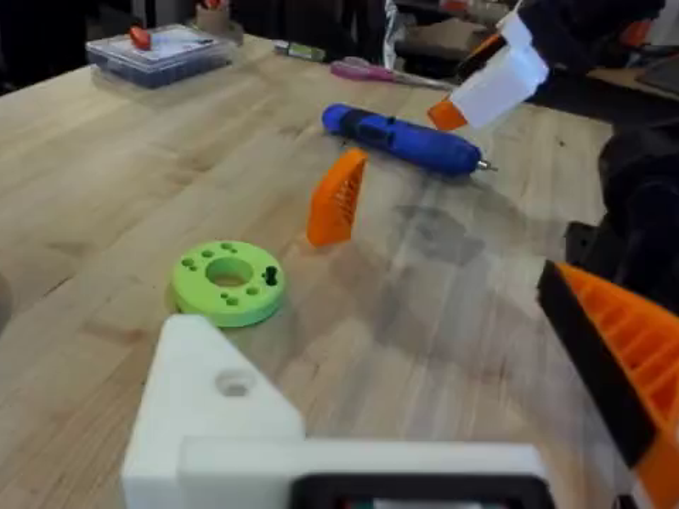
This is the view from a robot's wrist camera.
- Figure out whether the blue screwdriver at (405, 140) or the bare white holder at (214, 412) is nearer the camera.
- the bare white holder
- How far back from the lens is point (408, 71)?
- roughly 144.9 centimeters
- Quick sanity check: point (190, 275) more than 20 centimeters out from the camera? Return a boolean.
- true
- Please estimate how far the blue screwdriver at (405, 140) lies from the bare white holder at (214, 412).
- roughly 57.3 centimeters
